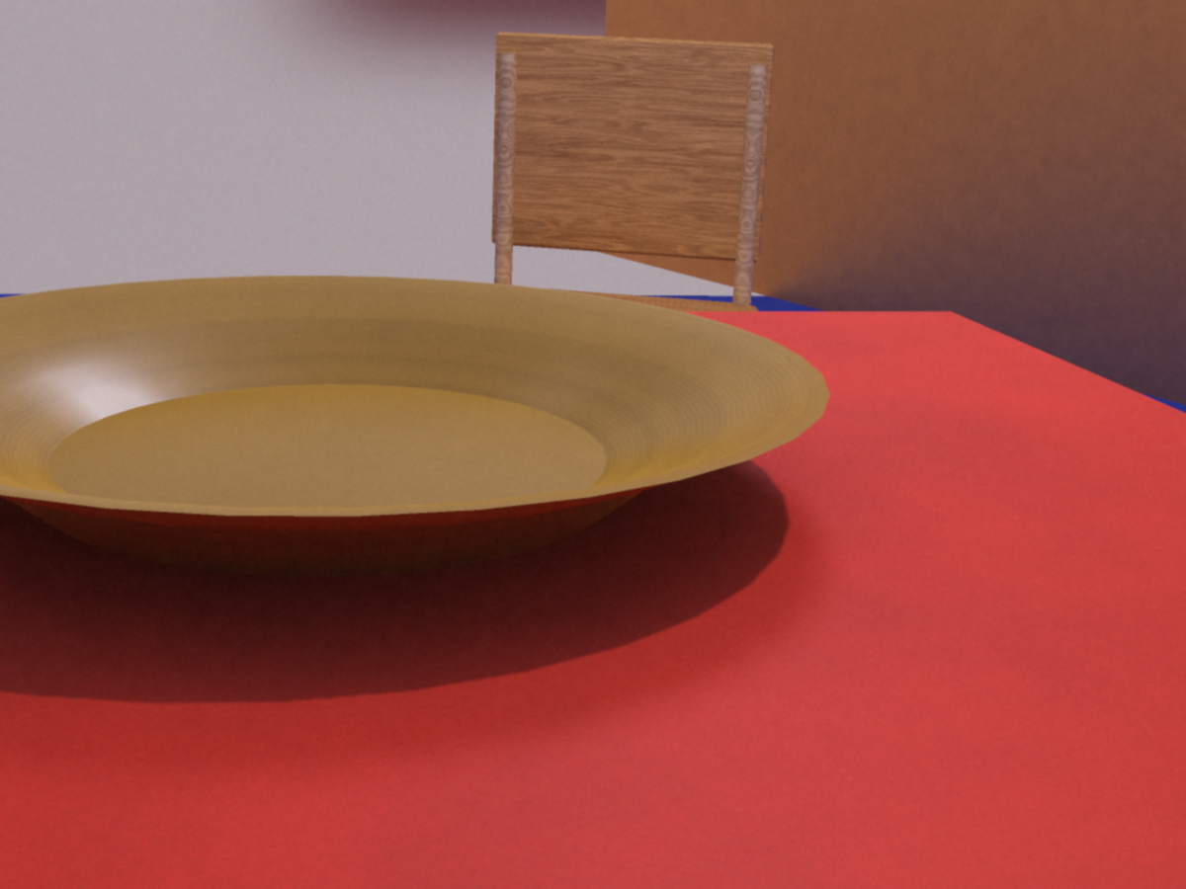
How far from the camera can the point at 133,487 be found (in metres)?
0.218

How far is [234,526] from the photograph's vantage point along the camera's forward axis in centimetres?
17.3

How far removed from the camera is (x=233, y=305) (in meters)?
0.296

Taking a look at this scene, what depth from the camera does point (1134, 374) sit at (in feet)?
12.578

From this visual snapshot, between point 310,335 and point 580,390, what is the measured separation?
60 millimetres

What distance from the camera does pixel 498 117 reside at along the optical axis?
224.0 cm

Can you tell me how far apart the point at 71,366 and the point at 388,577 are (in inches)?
3.85

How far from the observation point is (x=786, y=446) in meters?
0.269

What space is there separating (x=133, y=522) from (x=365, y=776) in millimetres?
53

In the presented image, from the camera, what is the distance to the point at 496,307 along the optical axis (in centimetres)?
30.2

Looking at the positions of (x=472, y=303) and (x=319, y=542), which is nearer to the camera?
(x=319, y=542)

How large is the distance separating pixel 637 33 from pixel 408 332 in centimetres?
536.9

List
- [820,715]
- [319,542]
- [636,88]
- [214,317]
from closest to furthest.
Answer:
[820,715]
[319,542]
[214,317]
[636,88]

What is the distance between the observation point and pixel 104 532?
7.57 inches

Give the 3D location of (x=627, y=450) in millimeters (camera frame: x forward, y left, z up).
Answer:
(241, -6, -1)

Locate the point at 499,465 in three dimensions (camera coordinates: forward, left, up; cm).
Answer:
(23.6, 1.5, -0.3)

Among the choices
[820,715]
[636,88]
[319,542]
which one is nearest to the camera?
[820,715]

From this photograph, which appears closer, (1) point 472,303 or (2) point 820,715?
(2) point 820,715

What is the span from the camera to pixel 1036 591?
0.203 m

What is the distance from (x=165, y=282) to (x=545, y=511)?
146mm

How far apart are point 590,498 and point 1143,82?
12.830 feet

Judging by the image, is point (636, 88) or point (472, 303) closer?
point (472, 303)

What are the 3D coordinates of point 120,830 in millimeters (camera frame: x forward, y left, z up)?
(134, 44, -36)
